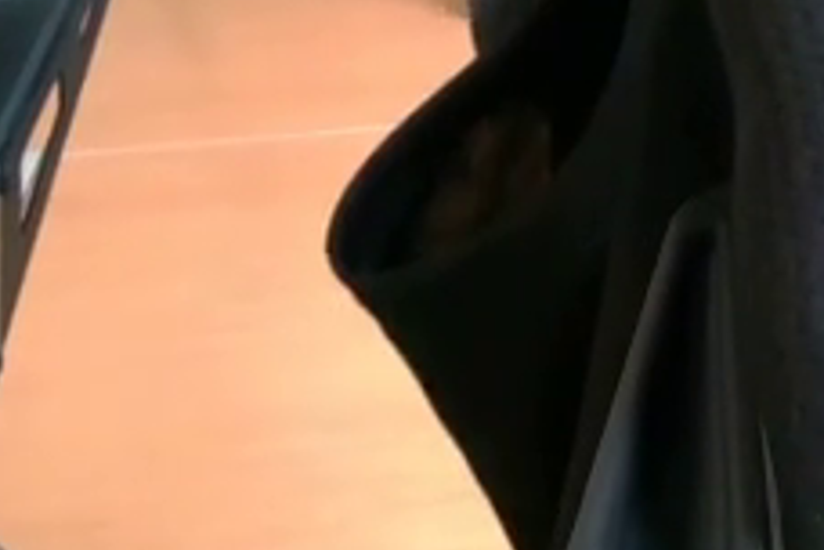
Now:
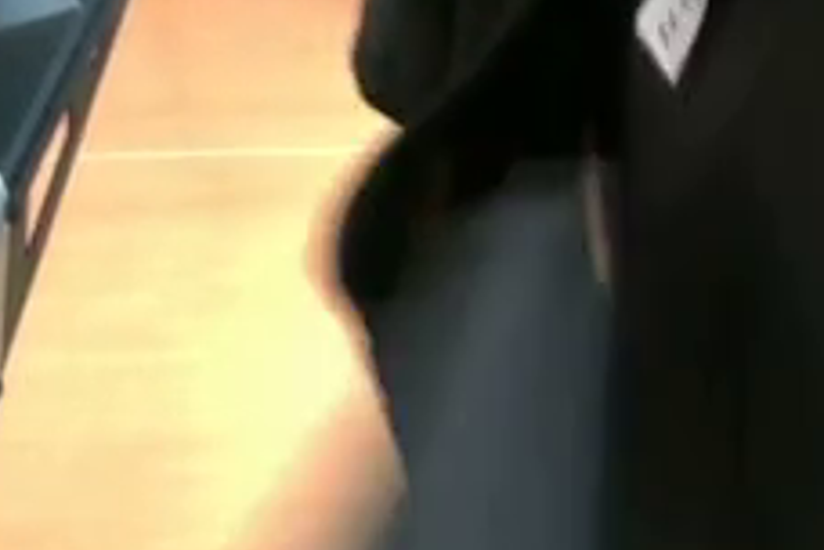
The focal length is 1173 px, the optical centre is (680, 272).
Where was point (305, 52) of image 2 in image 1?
[322, 33]
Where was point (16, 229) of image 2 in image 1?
[8, 201]
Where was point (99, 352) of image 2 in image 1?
[135, 342]
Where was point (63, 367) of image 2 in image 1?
[100, 358]
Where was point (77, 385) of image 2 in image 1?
[115, 376]
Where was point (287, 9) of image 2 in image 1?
out of view
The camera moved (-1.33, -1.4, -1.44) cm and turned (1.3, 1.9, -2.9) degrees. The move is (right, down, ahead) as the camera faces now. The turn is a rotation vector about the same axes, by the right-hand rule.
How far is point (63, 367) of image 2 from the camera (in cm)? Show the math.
Match in image 1: (100, 358)
Lens distortion: small
Without the rotation = (100, 358) rotated by (-1.3, -1.9, 2.9) degrees = (45, 355)
Parallax in x = 45 - 63 = -18 px
Pixels from centre = 45 - 680 = -635 px
Depth = (focal length * move right - pixels from centre * move ahead) / parallax = (1173 * (-1.33) - (-635) * (-1.44)) / (-18) = (-1560.09 - 914.4) / (-18) = -2474.49 / (-18) = 137.5 cm
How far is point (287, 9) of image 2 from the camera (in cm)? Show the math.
Match in image 1: out of view, so can't triangulate
Depth by eye ≈ 193.8 cm
